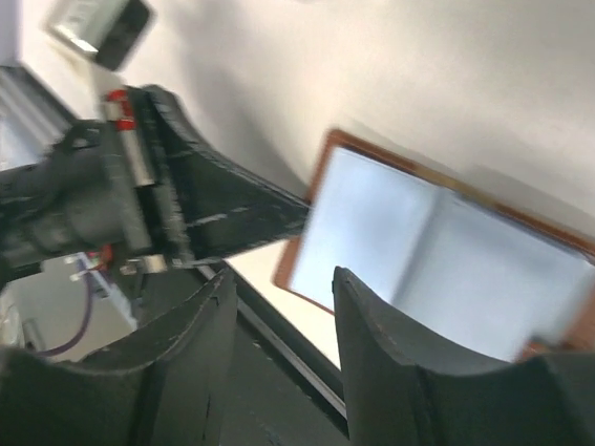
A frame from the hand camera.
distance from the spot at x=457, y=142 to the spot at x=518, y=282?
Options: 10.1 centimetres | 7.0 centimetres | 14.5 centimetres
7.0 centimetres
distance from the spot at x=37, y=64 to the spot at x=277, y=403?
Options: 87.1 centimetres | 46.4 centimetres
46.4 centimetres
distance from the spot at x=120, y=58 to the spot at x=580, y=178?
Options: 59.3 centimetres | 36.3 centimetres | 22.3 centimetres
22.3 centimetres
how far away is the spot at x=37, y=64 from the camera in this shot
Options: 218.6 centimetres | 467.4 centimetres | 47.8 centimetres | 102.2 centimetres
47.8 centimetres
How far away does the spot at x=277, y=403 sit from the point where this was shot?
Options: 31.3 centimetres | 59.1 centimetres | 111.7 centimetres
31.3 centimetres
